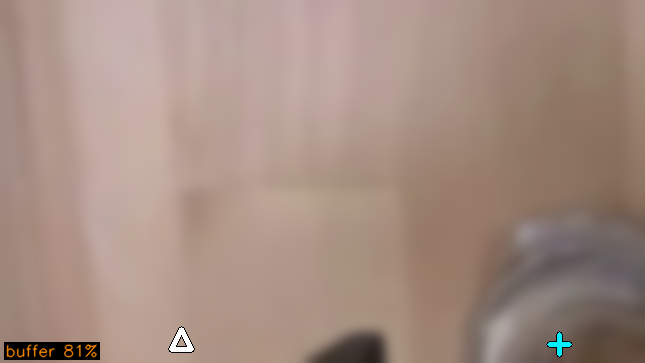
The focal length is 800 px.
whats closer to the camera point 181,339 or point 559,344 point 559,344
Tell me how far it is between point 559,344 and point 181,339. 100 mm
